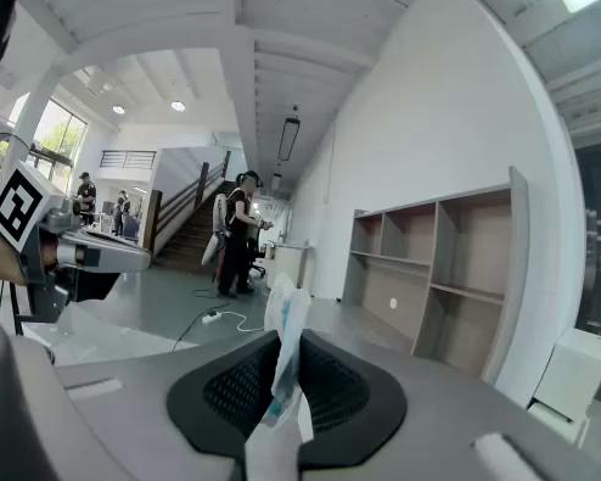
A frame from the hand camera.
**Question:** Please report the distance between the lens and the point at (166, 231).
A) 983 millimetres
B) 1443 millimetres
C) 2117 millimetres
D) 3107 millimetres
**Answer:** D

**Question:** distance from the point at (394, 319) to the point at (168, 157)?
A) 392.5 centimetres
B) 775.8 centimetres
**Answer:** A

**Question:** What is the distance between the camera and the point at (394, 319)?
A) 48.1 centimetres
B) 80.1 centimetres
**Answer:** B

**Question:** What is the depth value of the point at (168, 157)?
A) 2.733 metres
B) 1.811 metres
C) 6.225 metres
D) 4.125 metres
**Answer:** A

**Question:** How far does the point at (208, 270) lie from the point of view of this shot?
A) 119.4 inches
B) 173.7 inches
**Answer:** A

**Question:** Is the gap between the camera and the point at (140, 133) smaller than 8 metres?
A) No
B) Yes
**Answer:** B

